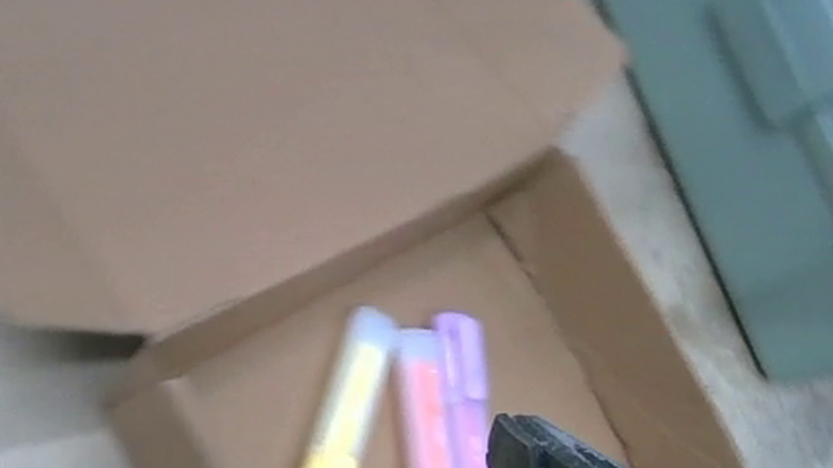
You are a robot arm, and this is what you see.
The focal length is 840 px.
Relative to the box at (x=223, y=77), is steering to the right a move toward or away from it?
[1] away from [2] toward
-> [1]
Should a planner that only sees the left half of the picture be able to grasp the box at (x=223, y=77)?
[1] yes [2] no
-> [1]
